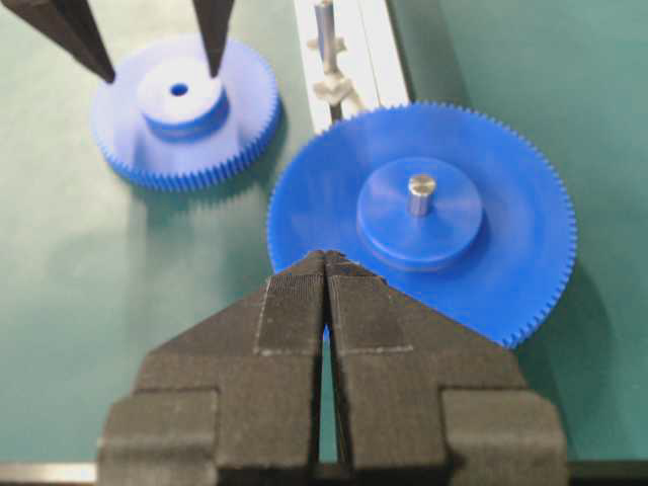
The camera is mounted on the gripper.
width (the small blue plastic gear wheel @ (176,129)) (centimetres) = 11.8
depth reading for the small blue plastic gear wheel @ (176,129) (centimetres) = 39.6
